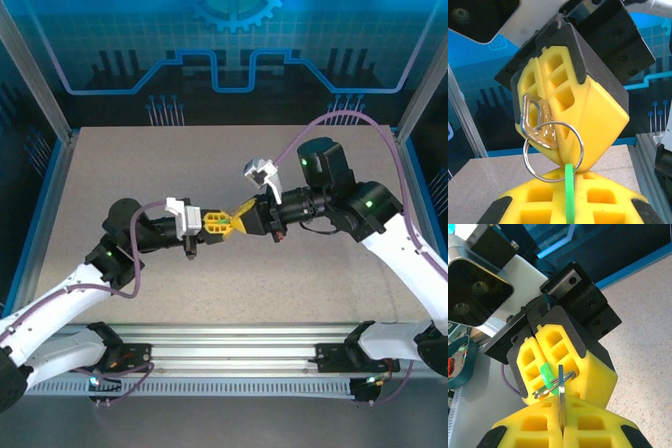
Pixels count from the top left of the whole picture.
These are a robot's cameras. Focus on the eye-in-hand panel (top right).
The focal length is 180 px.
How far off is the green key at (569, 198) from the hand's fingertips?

Roughly 3.5 cm.

